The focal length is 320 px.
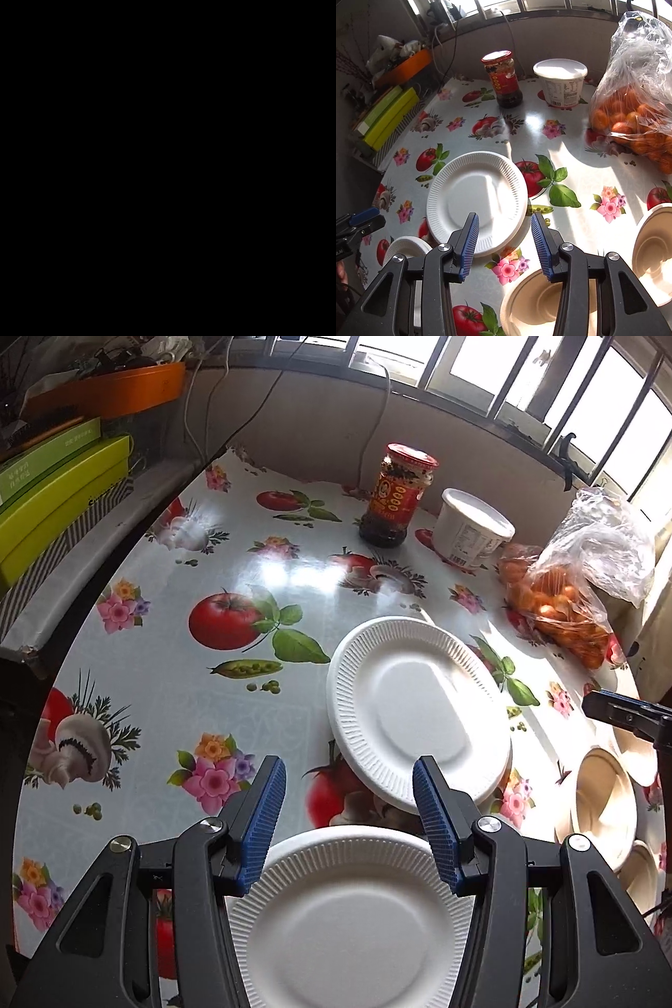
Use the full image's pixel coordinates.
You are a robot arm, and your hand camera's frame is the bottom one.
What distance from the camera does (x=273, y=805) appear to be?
0.10 metres

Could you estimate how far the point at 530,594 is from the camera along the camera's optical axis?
1.239 feet

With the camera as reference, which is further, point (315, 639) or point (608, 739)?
point (608, 739)

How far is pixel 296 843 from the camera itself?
0.16m

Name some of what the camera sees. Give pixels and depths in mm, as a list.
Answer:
- white ribbed paper plate [349,921]: 156 mm

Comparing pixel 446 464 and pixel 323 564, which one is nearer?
pixel 323 564

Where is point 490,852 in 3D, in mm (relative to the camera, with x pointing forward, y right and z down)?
(64, 39, 46)

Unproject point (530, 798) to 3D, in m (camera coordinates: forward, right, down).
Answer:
(0.238, 0.180, 0.116)

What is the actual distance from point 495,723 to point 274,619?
223mm

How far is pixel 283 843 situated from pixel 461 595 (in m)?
0.35

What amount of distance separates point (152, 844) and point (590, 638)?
1.761 feet

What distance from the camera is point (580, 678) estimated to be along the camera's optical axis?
14.47 inches

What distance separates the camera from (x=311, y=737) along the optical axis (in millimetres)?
227

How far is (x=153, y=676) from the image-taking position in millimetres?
221

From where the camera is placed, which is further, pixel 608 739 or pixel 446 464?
pixel 446 464

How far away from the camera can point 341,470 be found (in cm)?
50.3

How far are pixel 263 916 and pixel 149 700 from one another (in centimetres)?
17.0

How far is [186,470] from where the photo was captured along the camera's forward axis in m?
0.45
